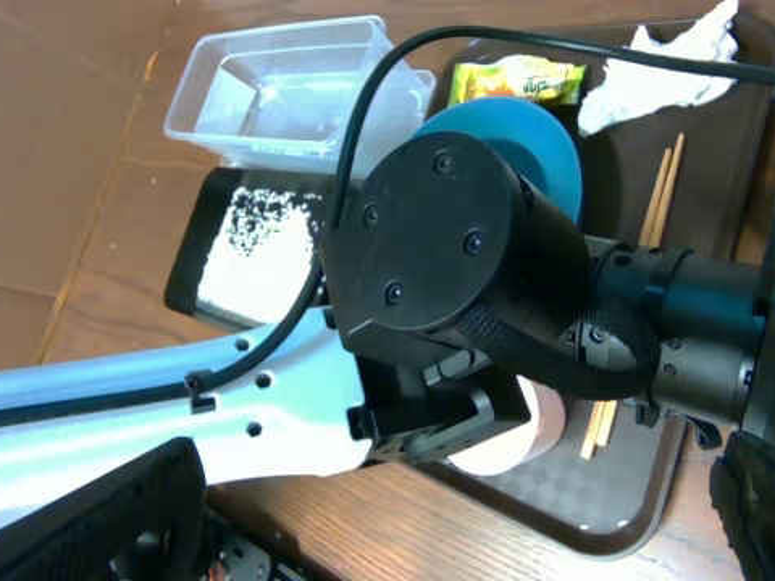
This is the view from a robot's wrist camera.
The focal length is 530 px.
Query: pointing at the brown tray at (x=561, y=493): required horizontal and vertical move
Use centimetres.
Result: The lateral and vertical move bringing the gripper in line with the brown tray at (x=561, y=493) is 7.9 centimeters right and 22.3 centimeters down.
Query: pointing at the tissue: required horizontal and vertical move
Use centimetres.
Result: The lateral and vertical move bringing the gripper in line with the tissue is 14.4 centimeters right and 4.3 centimeters up.
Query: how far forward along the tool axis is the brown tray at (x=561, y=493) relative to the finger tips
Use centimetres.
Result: Looking down the gripper's axis, the fingertips are behind the brown tray at (x=561, y=493) by 21.3 centimeters.
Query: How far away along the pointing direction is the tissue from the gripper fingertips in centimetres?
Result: Along the tool axis, the tissue sits beyond the tool tip by 36.0 centimeters.
